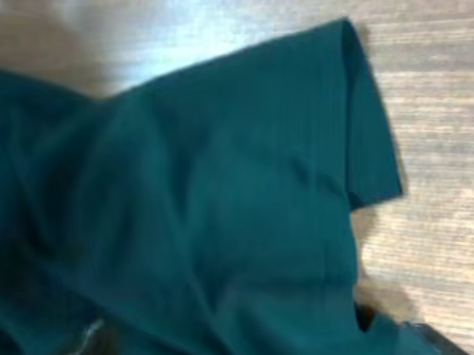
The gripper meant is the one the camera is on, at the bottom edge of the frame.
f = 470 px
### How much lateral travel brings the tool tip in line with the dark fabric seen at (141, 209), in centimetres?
Should be 7.4 cm to the left.

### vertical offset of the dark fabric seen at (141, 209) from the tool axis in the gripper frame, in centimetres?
It's 5.7 cm down.

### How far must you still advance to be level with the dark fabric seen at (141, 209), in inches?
6.3 in.

